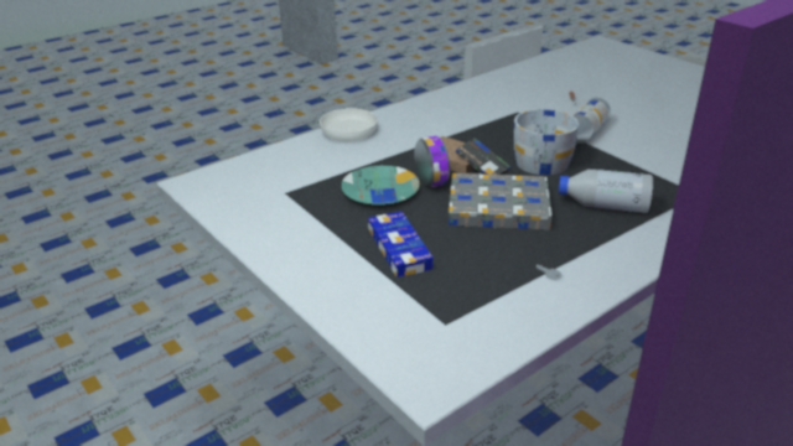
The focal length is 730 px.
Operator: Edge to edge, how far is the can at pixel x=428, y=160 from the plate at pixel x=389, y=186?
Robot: 0.008 metres.
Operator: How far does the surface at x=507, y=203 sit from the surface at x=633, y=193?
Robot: 0.196 metres.
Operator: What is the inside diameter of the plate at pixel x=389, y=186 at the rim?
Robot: 0.127 metres.
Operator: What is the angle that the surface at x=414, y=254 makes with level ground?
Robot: 2°.
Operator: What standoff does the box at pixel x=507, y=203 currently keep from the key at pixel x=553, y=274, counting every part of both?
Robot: 0.098 metres.
